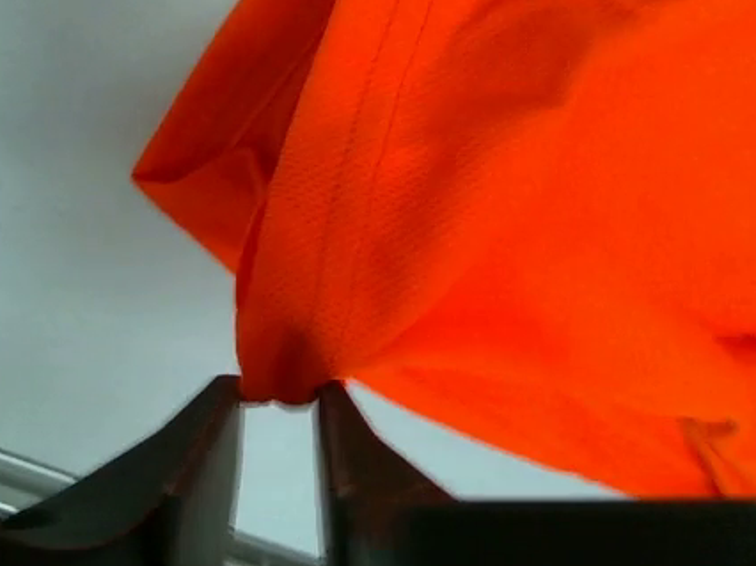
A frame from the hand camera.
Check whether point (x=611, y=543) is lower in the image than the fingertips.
yes
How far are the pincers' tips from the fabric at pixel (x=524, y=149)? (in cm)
around 9.0cm
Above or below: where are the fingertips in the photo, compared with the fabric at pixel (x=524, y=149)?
below
